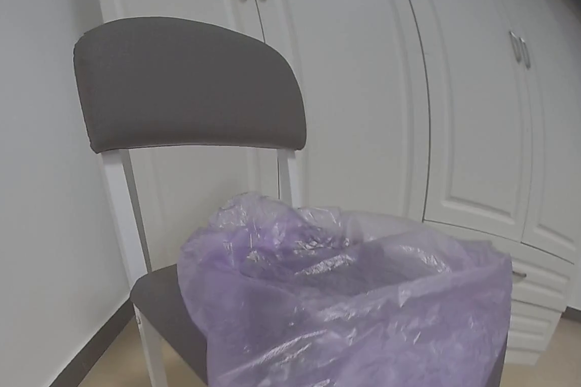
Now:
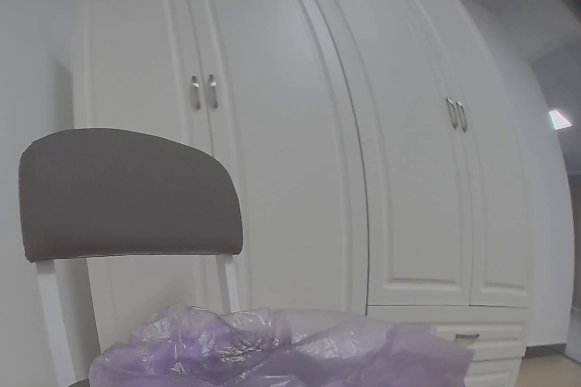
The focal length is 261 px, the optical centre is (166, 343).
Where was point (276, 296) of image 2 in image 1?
[333, 199]
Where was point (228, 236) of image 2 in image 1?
[294, 129]
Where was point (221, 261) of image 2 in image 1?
[283, 156]
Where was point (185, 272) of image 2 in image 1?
[237, 169]
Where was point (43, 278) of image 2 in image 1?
[109, 168]
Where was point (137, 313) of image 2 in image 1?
[186, 212]
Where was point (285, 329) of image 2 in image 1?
[356, 229]
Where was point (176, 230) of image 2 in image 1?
[242, 120]
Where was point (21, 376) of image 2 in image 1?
[71, 283]
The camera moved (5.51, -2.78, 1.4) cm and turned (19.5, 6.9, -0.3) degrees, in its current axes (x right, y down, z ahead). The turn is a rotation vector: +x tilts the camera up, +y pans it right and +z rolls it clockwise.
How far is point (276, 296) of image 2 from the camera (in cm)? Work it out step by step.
In image 1: (333, 199)
Lens distortion: too large to triangulate
Depth ≈ 66.0 cm
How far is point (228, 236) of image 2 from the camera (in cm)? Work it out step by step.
In image 1: (294, 129)
Lens distortion: too large to triangulate
Depth ≈ 45.7 cm
